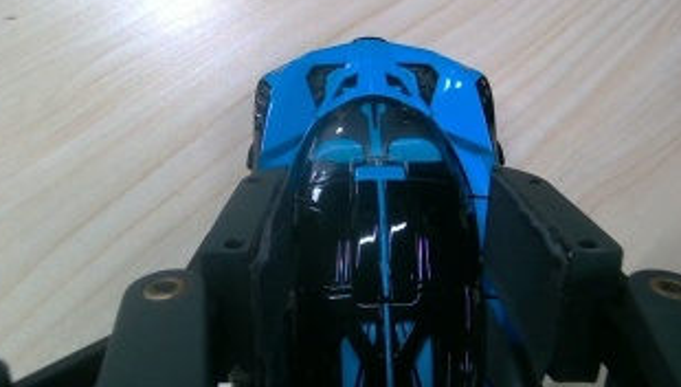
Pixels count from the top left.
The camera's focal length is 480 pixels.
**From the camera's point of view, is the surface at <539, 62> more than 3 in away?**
yes

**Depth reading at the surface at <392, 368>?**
Approximately 3.2 in.

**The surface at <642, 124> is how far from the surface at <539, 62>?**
Estimated: 1.6 in.

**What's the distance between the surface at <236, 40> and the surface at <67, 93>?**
My estimate is 2.4 in.

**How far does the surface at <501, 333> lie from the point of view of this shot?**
It's 3.4 in away.

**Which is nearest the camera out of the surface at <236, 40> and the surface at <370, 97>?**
The surface at <370, 97>, by the look of it.

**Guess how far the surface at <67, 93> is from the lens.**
6.5 in.

